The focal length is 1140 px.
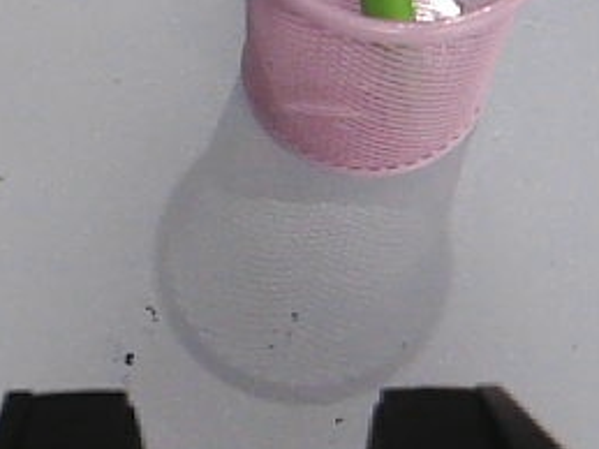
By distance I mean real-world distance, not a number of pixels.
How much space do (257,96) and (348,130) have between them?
0.116ft

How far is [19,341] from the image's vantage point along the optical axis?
1.139ft

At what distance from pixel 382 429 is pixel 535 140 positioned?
283 millimetres

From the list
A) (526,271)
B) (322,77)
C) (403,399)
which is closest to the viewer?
(403,399)

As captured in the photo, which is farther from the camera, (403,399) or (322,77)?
(322,77)

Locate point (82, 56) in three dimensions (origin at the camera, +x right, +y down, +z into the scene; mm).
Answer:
(-74, -57, 382)

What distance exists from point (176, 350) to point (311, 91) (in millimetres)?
90

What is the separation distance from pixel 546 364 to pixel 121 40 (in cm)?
17.4

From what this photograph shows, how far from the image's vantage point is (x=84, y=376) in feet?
1.131

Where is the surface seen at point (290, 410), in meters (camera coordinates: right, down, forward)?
(-0.003, 0.055, 0.344)

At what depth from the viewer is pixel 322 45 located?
29.4 cm

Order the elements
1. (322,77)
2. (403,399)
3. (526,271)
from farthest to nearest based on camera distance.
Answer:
(526,271) → (322,77) → (403,399)

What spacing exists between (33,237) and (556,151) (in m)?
0.171

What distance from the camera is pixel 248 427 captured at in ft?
1.120

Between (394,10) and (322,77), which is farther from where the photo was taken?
(394,10)

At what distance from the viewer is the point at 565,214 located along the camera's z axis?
37.0 centimetres

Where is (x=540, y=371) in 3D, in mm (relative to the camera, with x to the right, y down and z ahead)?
(72, 44, 352)

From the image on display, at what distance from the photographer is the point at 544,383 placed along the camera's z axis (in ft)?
1.150

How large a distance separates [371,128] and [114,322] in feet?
0.324

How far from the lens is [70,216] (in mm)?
362

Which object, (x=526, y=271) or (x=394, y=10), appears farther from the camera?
(x=526, y=271)

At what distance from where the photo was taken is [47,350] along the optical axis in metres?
0.346

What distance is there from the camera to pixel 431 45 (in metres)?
0.282
